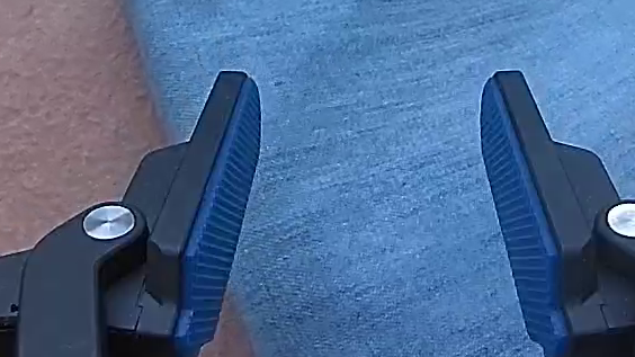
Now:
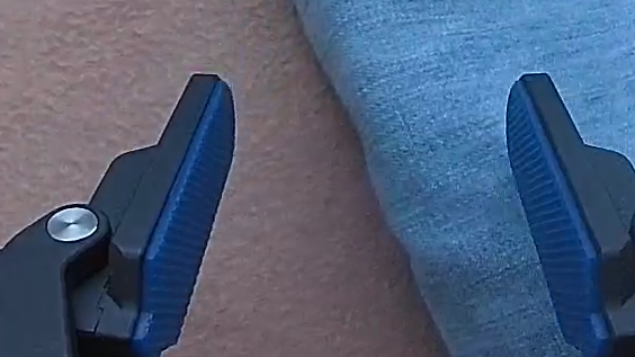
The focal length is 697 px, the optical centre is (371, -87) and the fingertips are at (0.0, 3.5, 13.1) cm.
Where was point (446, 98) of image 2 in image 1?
[314, 266]
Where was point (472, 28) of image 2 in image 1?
[349, 177]
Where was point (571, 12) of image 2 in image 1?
[472, 135]
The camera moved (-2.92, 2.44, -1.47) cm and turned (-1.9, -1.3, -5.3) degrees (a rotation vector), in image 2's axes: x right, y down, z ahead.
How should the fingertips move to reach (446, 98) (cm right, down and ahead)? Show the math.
In image 1: (314, 266)
Lens distortion: large, but it has little effect on this depth
Corrected for the turn = (314, 266) rotated by (1.9, 1.3, 5.3) degrees = (300, 231)
Shift in x = 300 - 446 = -146 px
Pixels from centre = 300 - 371 = -71 px
Depth = (focal length · move right - pixels from centre · move ahead) / shift = (697 · (-2.92) - (-71) · (-1.47)) / (-146) = (-2035.24 - 104.37) / (-146) = -2139.61 / (-146) = 14.7 cm
Right of the camera = (x - centre x) · depth / focal length = (446 - 371) · 14.7 / 697 = 1.6 cm
Down from the camera = (y - centre y) · depth / focal length = (98 - (-87)) · 14.7 / 697 = 3.9 cm
From the fingertips = (right, down, depth) - fingertips = (1.6, 3.9, 14.7) - (0.0, 3.5, 13.1) = (1.6, 0.4, 1.6) cm
Between the fingers? maybe
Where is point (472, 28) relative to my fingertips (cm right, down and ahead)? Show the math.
In image 1: (349, 177)
Lens distortion: large, but it has little effect on this depth
Corrected for the turn = (349, 177) rotated by (1.9, 1.3, 5.3) degrees = (342, 148)
Shift in x = 342 - 472 = -130 px
Pixels from centre = 342 - 371 = -29 px
Depth = (focal length · move right - pixels from centre · move ahead) / shift = (697 · (-2.92) - (-29) · (-1.47)) / (-130) = (-2035.24 - 42.63) / (-130) = -2077.87 / (-130) = 16.0 cm
Right of the camera = (x - centre x) · depth / focal length = (472 - 371) · 16.0 / 697 = 2.3 cm
Down from the camera = (y - centre y) · depth / focal length = (28 - (-87)) · 16.0 / 697 = 2.6 cm
From the fingertips = (right, down, depth) - fingertips = (2.3, 2.6, 16.0) - (0.0, 3.5, 13.1) = (2.3, -0.9, 2.9) cm
Between the fingers? no
